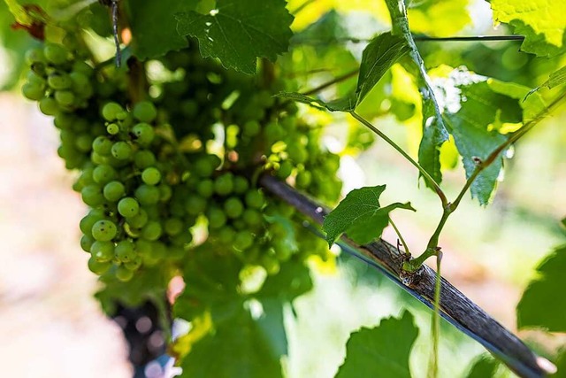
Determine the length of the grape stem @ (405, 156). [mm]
Approx. 64mm
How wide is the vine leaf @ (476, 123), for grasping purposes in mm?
Approx. 76mm
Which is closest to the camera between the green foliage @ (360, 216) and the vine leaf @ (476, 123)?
The green foliage
